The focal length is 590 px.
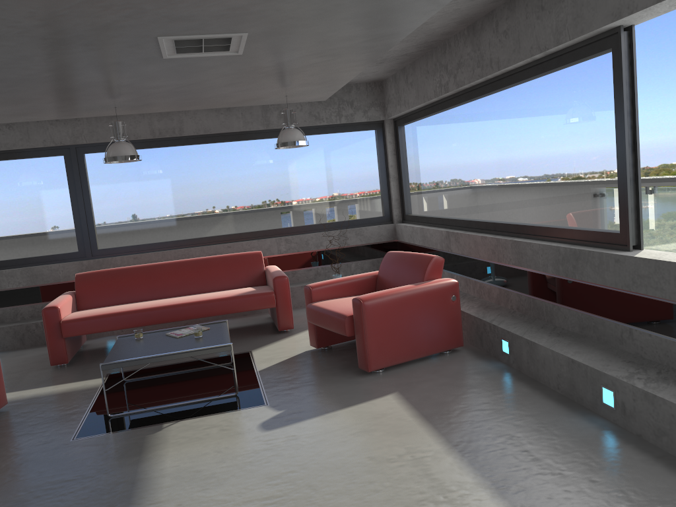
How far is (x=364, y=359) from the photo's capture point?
490cm

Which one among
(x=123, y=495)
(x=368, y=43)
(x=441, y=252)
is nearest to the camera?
(x=123, y=495)

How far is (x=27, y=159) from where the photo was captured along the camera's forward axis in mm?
7495

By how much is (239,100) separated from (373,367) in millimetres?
3373

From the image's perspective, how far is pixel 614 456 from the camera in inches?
126

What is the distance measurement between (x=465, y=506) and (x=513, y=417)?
1099 millimetres

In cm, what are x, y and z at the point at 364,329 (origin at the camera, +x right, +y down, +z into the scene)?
(22, 63, 485)

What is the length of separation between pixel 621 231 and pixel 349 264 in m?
4.72

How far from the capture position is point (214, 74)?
16.3ft

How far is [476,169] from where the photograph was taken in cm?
621

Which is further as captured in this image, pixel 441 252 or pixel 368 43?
pixel 441 252

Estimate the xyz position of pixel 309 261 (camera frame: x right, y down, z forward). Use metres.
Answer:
(-0.40, 0.11, 8.29)

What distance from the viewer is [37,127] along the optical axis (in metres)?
7.35

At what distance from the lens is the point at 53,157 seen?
756cm

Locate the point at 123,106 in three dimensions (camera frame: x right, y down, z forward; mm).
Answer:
(-2228, -1527, 6088)

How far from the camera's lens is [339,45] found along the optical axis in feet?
14.4

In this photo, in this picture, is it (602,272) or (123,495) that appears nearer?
(123,495)

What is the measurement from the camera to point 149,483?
135 inches

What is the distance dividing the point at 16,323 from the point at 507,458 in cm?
644

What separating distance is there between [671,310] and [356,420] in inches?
83.2

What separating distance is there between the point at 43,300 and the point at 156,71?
4.30m

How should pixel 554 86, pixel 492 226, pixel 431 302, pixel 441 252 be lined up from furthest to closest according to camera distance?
pixel 441 252 > pixel 492 226 > pixel 431 302 > pixel 554 86

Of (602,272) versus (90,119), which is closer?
(602,272)
